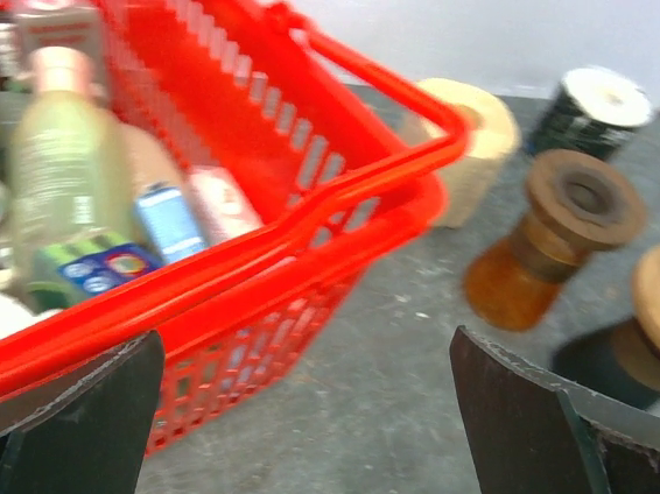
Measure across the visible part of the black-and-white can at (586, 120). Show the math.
True size ≈ 9.3 cm
Endpoints: (552, 101), (625, 143)
Size in pixels = √((625 - 552)² + (143 - 101)²) = 84 px
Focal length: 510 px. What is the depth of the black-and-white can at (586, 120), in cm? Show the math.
Distance from the camera = focal length · true size / size in pixels = 510 · 9.3 / 84 = 56.5 cm
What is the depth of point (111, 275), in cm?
30.6
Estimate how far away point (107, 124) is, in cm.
40.1
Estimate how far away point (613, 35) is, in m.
0.68
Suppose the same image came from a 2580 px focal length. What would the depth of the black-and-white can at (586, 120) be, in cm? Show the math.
Distance from the camera = focal length · true size / size in pixels = 2580 · 9.3 / 84 = 285.6 cm
